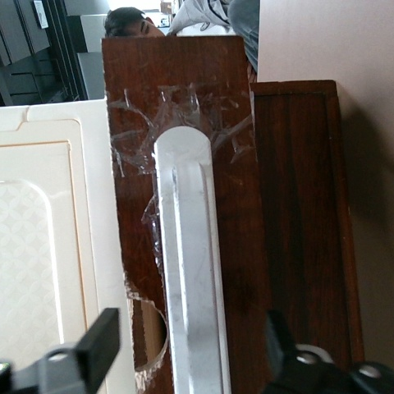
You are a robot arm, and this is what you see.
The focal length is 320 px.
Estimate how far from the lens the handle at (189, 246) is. 13.9 cm
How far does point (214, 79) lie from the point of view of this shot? 17.1 cm
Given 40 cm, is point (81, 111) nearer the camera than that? yes
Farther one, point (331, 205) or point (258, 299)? point (331, 205)
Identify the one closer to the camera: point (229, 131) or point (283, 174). point (229, 131)
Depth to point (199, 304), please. 13.9 cm
